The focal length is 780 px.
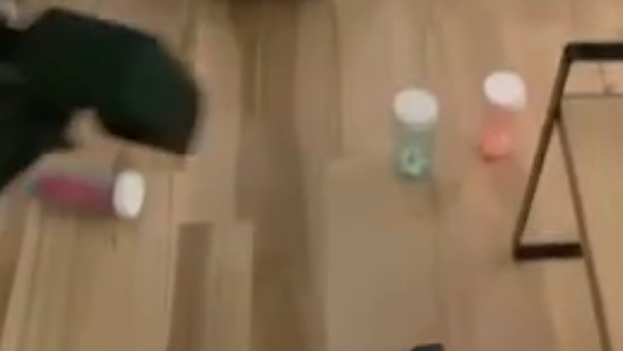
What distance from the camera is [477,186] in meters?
0.51

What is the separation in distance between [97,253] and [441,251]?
0.665 feet

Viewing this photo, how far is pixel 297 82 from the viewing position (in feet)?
1.85

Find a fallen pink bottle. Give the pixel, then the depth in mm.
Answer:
(92, 191), 503 mm

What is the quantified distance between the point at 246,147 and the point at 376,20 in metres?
0.15

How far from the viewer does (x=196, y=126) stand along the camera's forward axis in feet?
0.98

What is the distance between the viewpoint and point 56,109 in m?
0.26

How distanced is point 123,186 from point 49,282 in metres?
0.07

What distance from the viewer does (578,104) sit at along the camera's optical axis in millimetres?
355

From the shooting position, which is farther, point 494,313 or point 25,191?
point 25,191

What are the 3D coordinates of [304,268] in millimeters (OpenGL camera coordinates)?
(-2, -56, -480)

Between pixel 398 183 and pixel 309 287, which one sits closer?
pixel 309 287

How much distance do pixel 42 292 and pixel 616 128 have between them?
0.33m

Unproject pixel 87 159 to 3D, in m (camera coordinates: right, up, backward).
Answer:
(-0.135, 0.008, -0.537)

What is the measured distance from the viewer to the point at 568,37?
579 millimetres

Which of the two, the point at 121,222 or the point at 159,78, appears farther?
the point at 121,222

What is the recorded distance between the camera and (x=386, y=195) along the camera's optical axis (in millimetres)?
506

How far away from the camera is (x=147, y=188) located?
52.1cm
